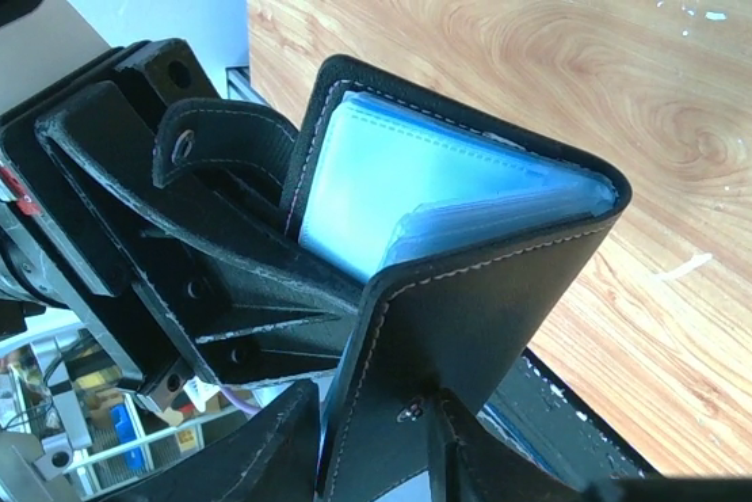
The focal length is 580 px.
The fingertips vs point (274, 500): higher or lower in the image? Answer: higher
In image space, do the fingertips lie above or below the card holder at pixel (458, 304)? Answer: below
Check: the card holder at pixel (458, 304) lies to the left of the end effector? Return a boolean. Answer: false
